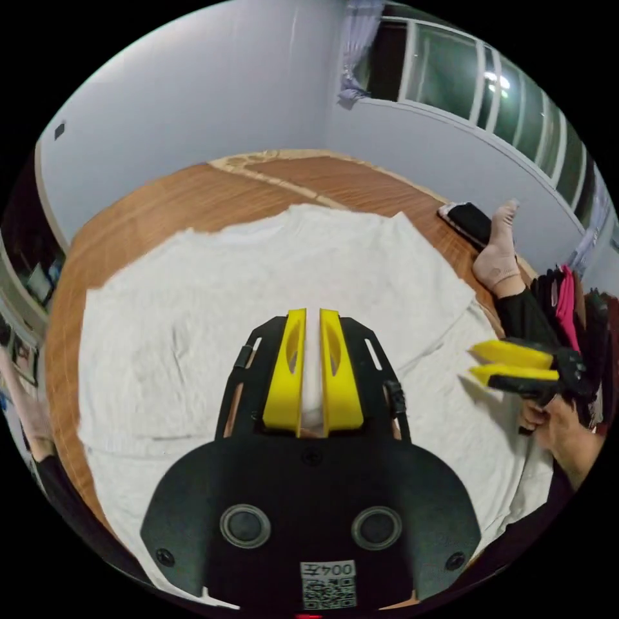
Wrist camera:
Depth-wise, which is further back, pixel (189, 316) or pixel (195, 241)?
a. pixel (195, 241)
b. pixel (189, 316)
a.
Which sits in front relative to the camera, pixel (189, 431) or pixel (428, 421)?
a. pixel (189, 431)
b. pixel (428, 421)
a.
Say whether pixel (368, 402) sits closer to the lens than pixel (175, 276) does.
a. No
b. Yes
b.
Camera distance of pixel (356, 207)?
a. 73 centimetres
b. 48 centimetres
b.
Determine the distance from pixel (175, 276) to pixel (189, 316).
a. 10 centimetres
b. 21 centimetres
a.
